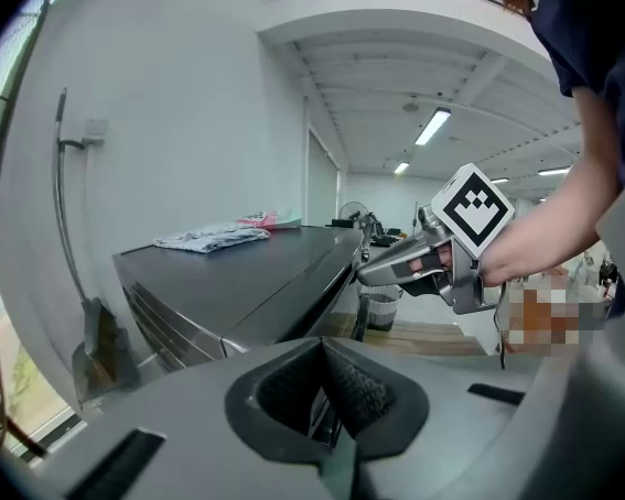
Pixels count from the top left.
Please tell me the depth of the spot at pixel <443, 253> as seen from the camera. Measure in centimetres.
approx. 14.9 cm
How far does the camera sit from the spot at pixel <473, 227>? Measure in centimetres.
approx. 12.2 cm
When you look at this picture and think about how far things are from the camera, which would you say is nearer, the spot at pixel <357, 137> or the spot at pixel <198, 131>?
the spot at pixel <198, 131>
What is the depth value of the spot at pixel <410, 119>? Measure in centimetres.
approx. 231.9 cm
